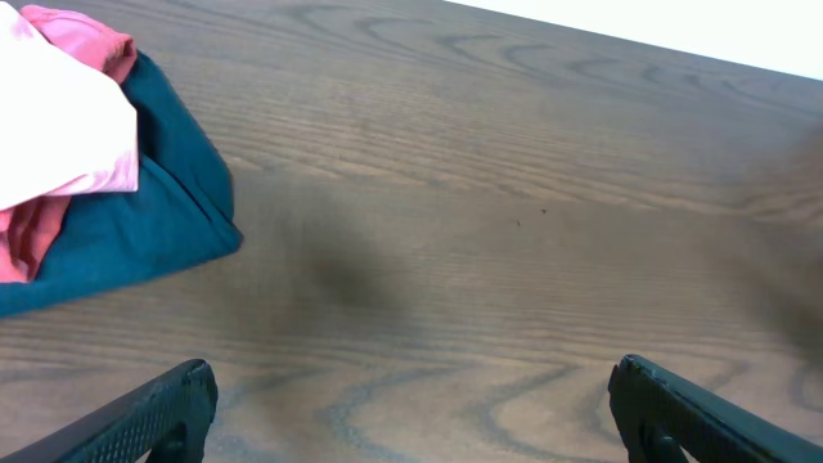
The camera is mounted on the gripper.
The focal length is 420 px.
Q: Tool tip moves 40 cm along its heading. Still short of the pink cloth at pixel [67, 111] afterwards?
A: Nope
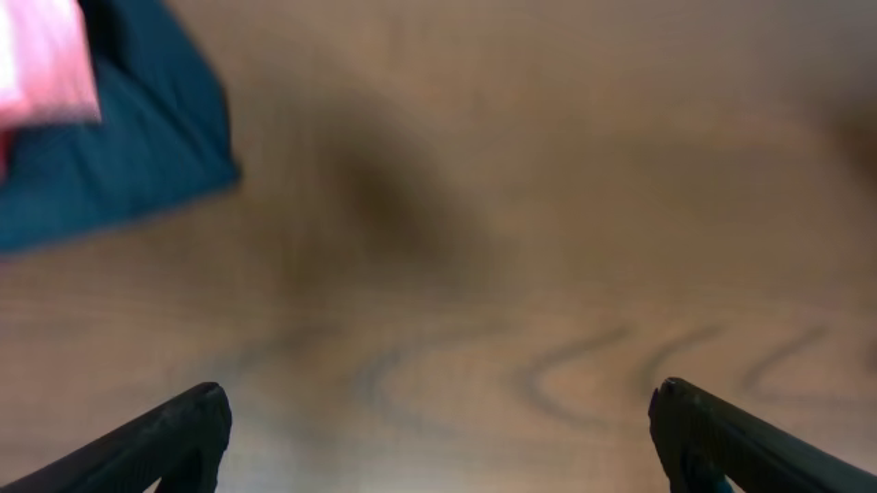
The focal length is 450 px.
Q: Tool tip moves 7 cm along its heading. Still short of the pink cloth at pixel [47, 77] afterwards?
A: Yep
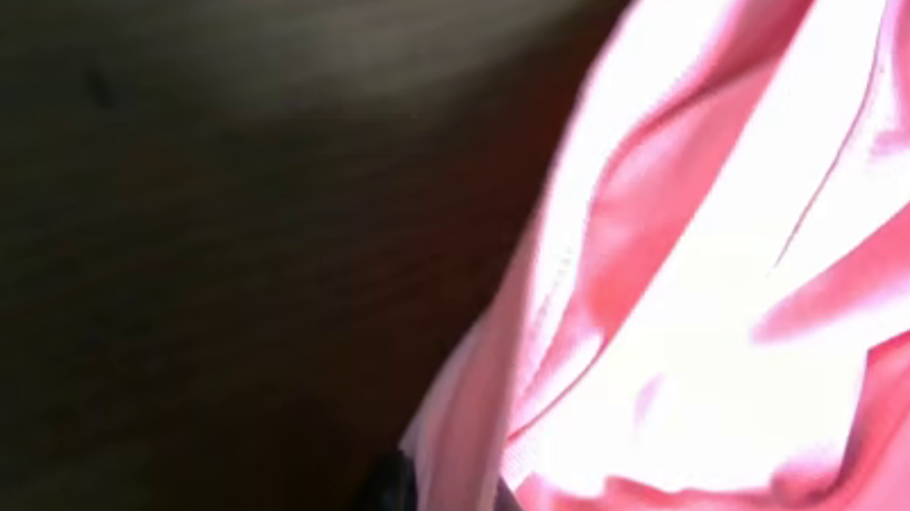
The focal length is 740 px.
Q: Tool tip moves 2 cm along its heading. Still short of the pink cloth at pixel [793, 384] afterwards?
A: Yep
